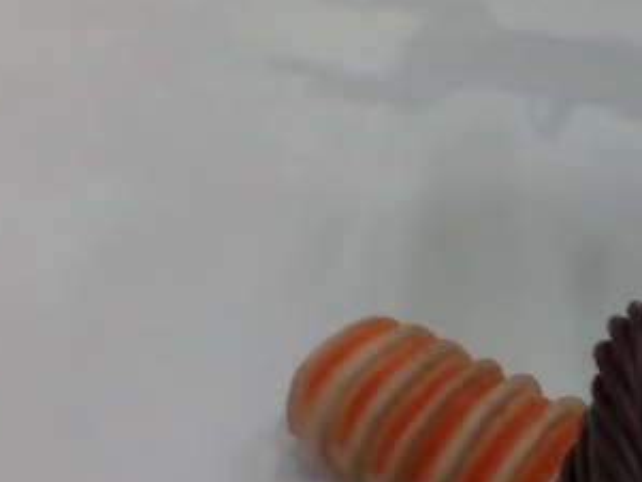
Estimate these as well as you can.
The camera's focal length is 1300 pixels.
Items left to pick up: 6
Operator: How far would I have to move to get from the point at (x=271, y=26) to the point at (x=431, y=436) in a straight line? (in cm) Format: JSON
Robot: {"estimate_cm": 37.8}
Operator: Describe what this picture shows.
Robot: A ridged, orange-and-cream striped object lies on a plain white surface with faint grey shadows, next to a dark ribbed gripper finger at the right edge.
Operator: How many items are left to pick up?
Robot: 6 items
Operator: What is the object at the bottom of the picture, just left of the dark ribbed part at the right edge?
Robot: A rounded, ridged object with orange and cream stripes
